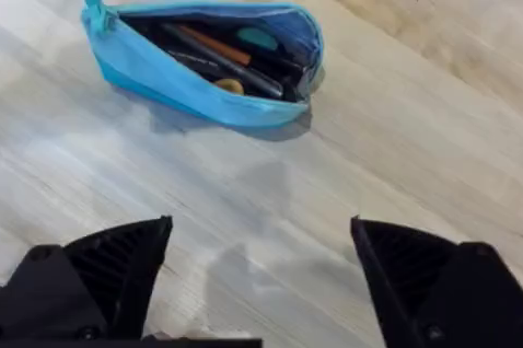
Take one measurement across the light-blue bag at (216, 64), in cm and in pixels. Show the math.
Actual size: about 22.1 cm
Edges: (98, 62), (320, 66)
Size in pixels = sqrt((320 - 98)^2 + (66 - 62)^2) = 222 px
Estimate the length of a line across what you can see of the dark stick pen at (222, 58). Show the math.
Actual size: about 13.1 cm
Edges: (163, 24), (283, 94)
Size in pixels = sqrt((283 - 163)^2 + (94 - 24)^2) = 139 px
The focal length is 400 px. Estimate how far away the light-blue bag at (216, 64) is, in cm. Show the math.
Distance = focal length * actual size / size in pixels = 400 * 22.1 / 222 = 39.8 cm
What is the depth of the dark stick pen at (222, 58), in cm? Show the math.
Distance = focal length * actual size / size in pixels = 400 * 13.1 / 139 = 37.7 cm
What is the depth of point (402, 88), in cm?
42.5
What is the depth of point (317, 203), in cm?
41.4
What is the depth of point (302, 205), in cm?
41.5
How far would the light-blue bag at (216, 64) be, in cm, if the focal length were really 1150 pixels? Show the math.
Distance = focal length * actual size / size in pixels = 1150 * 22.1 / 222 = 114.5 cm
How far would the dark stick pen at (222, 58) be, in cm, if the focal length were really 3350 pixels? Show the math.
Distance = focal length * actual size / size in pixels = 3350 * 13.1 / 139 = 315.7 cm
